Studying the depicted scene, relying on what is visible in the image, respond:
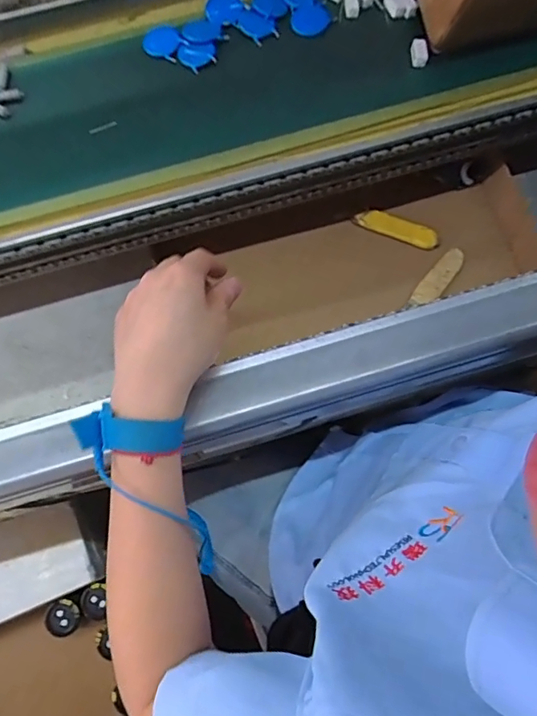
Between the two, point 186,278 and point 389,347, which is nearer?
point 186,278

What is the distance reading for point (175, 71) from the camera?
472mm

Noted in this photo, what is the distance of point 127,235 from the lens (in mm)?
443

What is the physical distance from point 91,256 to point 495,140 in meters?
0.383

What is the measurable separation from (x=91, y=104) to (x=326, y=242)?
0.251 metres

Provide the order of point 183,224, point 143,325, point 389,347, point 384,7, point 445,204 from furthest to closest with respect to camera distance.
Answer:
point 445,204
point 384,7
point 183,224
point 389,347
point 143,325

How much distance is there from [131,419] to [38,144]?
285mm

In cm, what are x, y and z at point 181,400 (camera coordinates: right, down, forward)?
(-5.3, 2.6, 30.6)

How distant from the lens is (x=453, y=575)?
0.811 feet

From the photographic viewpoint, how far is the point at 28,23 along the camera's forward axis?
46.7cm

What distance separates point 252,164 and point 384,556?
0.315 m

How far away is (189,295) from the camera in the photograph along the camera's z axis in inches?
12.96

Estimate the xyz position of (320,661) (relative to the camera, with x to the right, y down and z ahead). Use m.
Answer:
(0.021, 0.123, 0.205)

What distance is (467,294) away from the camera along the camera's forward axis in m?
0.409

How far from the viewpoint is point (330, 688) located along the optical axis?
0.622 feet

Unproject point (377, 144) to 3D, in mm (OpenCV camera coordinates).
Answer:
(90, -178, 457)

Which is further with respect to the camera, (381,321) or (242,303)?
(242,303)

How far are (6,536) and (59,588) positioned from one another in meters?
0.085

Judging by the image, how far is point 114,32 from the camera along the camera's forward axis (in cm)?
48.8

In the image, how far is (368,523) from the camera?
0.316 m

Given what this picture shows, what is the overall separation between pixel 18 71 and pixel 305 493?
1.583 feet

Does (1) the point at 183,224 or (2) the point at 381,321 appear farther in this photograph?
(1) the point at 183,224

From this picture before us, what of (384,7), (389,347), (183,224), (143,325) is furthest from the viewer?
(384,7)
